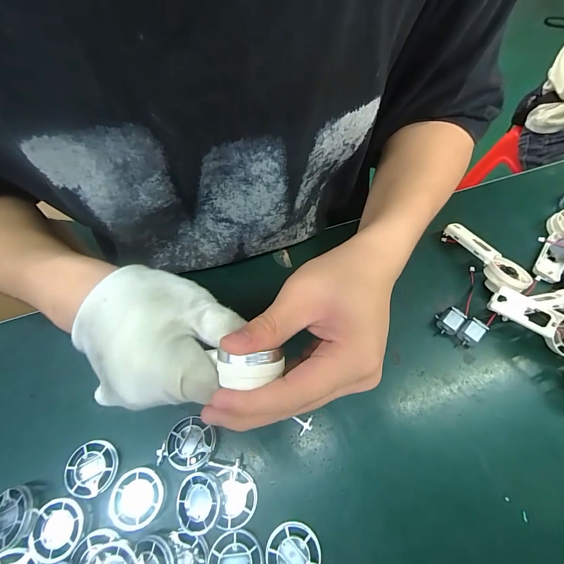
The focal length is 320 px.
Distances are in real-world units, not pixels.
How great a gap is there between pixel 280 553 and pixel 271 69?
0.316 meters

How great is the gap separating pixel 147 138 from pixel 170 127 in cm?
1.6

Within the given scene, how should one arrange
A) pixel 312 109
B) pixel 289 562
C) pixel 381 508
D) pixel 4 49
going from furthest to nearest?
pixel 381 508, pixel 289 562, pixel 312 109, pixel 4 49

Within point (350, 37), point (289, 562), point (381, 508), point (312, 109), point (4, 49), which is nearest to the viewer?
point (4, 49)

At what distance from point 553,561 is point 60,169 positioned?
42.6cm

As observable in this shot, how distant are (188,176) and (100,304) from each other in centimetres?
10.5

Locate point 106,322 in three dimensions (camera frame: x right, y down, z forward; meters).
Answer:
(-0.101, 0.023, 0.182)

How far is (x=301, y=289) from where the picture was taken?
0.608 ft

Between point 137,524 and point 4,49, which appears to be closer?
point 4,49

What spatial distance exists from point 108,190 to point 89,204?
0.019m

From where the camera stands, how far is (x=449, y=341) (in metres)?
0.303

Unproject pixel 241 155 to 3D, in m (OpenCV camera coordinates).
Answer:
(-0.029, -0.091, 0.226)

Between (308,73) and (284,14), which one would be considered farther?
(308,73)

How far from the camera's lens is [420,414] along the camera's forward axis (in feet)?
0.910

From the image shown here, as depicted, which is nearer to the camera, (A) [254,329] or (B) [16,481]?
(A) [254,329]

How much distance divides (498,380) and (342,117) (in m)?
0.266

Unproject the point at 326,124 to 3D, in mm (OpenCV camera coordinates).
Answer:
(31, -109, 218)

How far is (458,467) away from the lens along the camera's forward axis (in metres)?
0.258

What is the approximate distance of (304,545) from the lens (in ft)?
0.747

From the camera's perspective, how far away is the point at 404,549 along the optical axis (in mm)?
234

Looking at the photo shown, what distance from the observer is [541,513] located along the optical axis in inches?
9.41

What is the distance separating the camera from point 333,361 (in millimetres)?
163

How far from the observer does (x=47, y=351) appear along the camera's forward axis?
0.978 feet
